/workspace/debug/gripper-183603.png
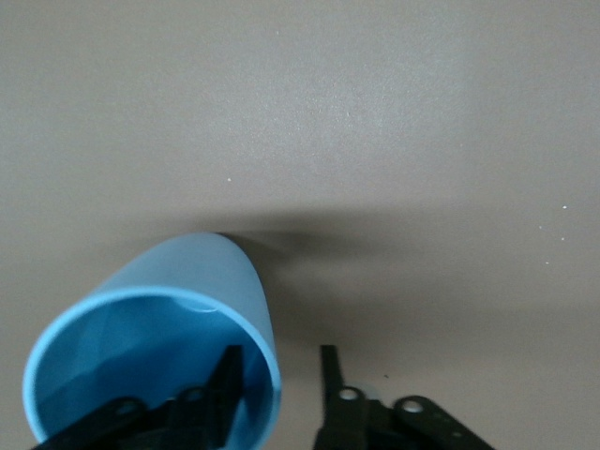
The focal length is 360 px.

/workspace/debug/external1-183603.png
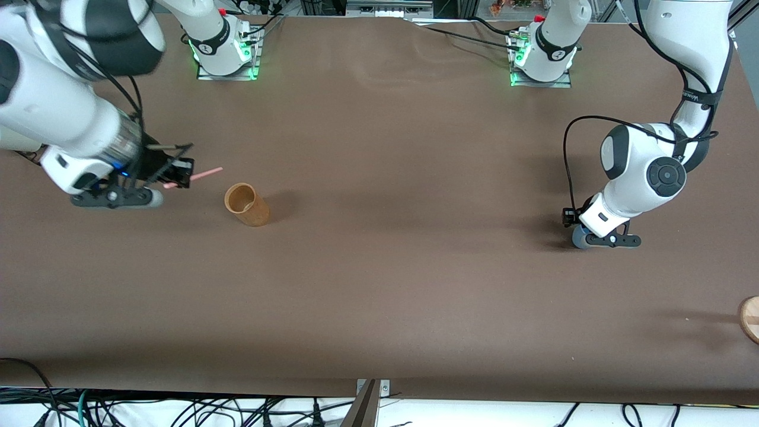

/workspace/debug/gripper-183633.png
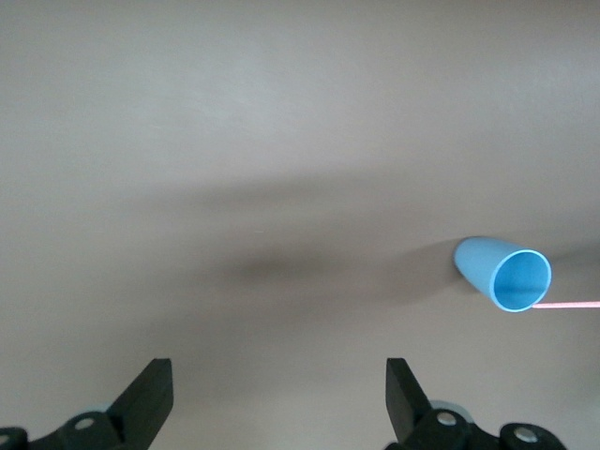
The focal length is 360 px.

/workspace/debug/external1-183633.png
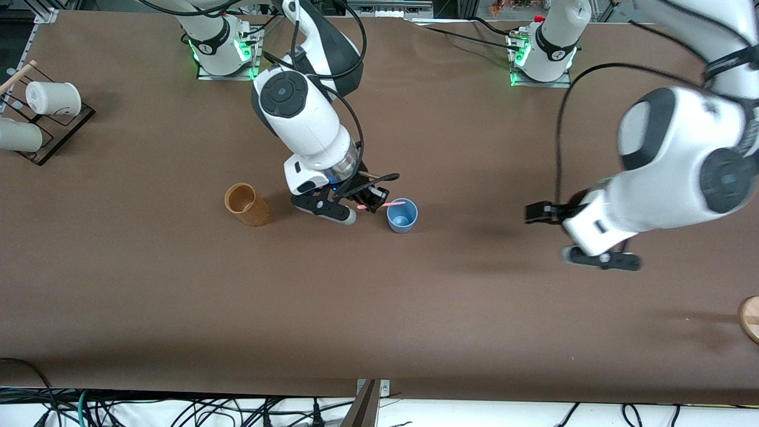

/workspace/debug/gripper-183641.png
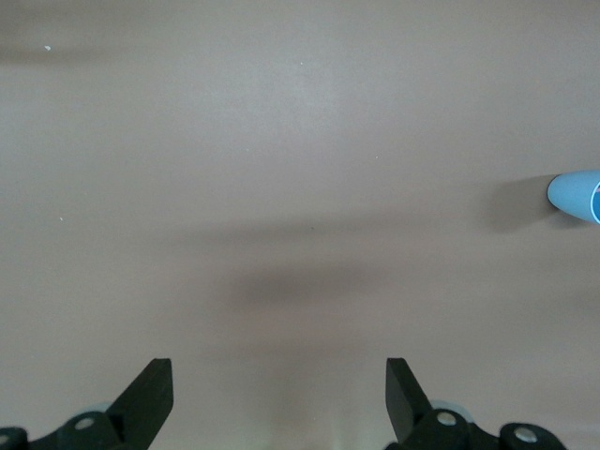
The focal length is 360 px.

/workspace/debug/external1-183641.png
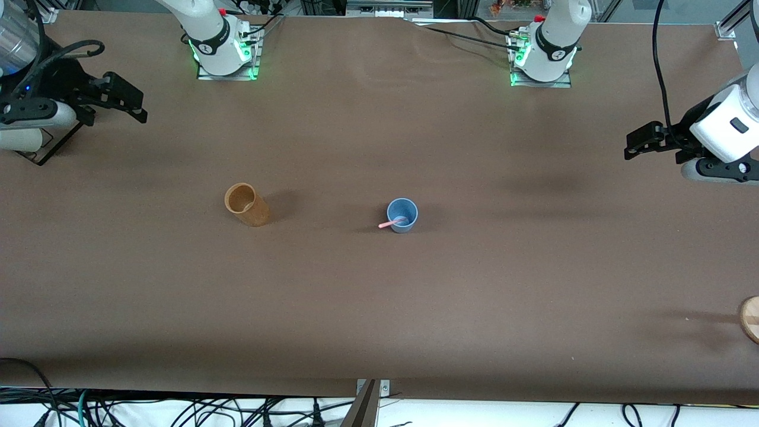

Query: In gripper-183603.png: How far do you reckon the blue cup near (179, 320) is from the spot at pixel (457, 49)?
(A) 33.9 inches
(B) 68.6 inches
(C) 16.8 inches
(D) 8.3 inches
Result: D
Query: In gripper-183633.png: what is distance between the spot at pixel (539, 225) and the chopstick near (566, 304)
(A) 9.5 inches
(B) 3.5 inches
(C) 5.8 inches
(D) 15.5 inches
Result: C
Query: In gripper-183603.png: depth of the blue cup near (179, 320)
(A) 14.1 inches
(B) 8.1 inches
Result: B
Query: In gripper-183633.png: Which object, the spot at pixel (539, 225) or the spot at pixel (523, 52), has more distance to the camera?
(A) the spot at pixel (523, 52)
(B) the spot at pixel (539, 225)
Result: B
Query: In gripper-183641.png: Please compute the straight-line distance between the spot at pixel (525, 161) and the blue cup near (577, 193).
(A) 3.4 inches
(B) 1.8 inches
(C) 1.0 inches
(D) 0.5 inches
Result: A
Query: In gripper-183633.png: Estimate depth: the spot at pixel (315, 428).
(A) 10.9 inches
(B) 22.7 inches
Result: B
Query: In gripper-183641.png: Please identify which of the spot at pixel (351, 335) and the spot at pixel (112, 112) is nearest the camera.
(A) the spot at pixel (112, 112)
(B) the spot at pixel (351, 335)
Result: A
